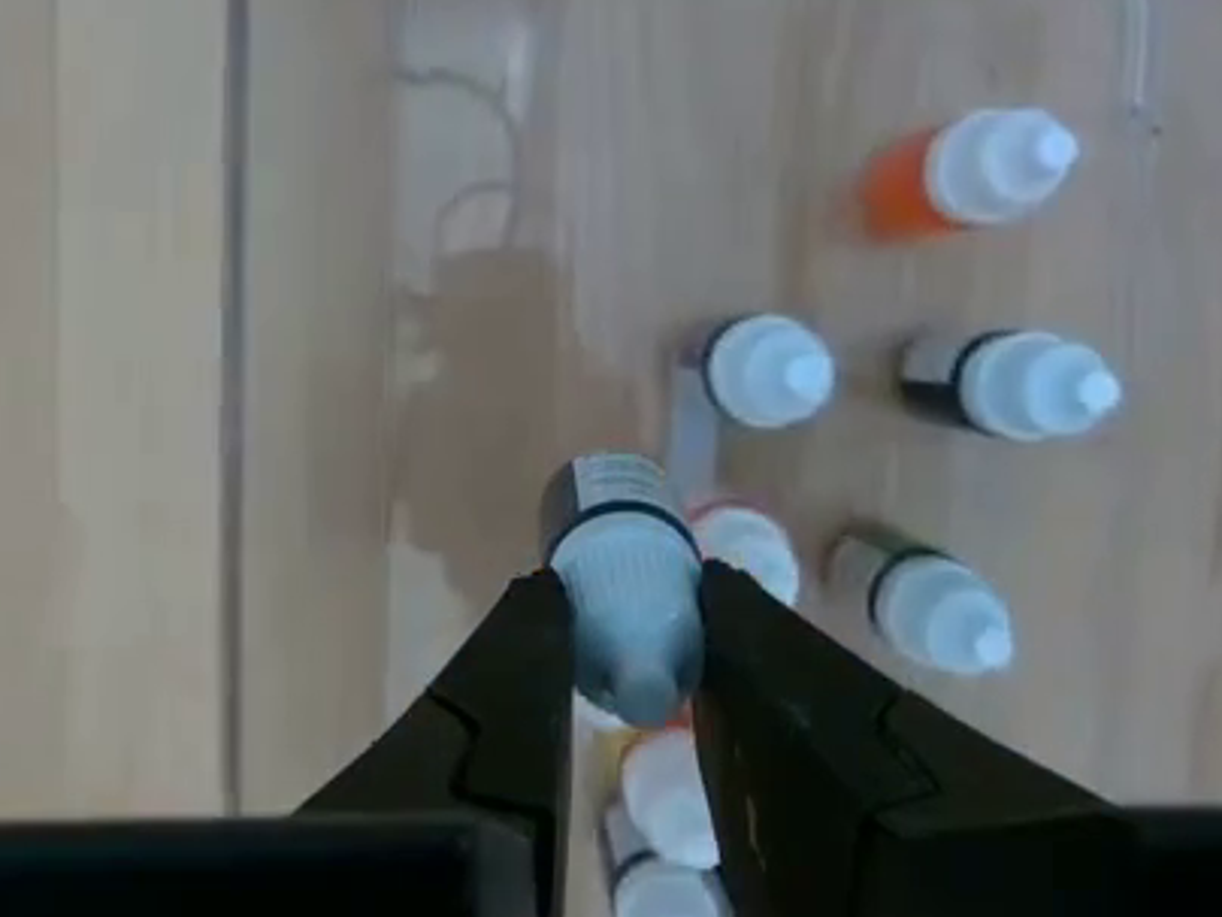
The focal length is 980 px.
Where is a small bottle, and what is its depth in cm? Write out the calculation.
Pixel: (1020, 385)
Opposite edges: (1010, 331), (1010, 440)
Size in pixels = 440 − 331 = 109 px
Actual size ≈ 1.7 cm
Distance from the camera = focal length × actual size ÷ size in pixels = 980 × 1.7 ÷ 109 = 15.3 cm
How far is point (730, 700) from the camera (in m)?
0.084
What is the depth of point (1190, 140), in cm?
18.3
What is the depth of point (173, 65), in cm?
17.6
